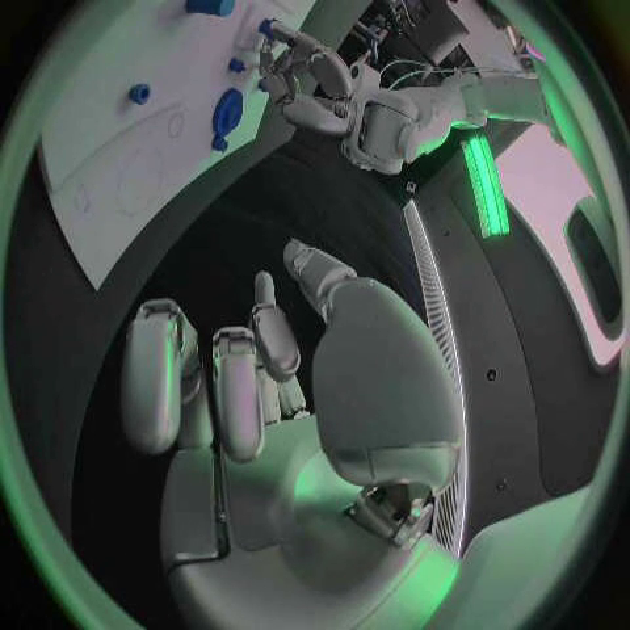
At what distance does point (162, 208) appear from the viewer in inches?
7.07

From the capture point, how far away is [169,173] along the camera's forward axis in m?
0.156

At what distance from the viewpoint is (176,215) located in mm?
226

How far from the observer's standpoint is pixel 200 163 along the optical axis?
0.205m

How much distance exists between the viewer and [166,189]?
0.164 m

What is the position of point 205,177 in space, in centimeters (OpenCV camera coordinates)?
(-19.0, -19.7, 25.2)

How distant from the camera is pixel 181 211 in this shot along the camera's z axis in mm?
235

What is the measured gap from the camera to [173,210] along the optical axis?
21.1 cm

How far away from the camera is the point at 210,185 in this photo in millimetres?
286

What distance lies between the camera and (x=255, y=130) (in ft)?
1.000
